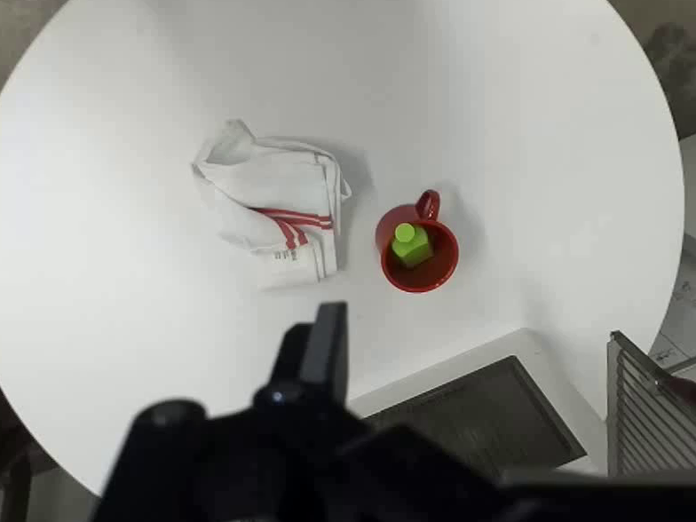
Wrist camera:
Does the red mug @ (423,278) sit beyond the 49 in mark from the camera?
no

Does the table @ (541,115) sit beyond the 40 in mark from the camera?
no

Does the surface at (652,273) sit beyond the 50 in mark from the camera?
no

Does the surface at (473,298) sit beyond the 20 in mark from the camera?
yes

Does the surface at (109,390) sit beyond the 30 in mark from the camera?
yes

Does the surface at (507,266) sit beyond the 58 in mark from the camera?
no

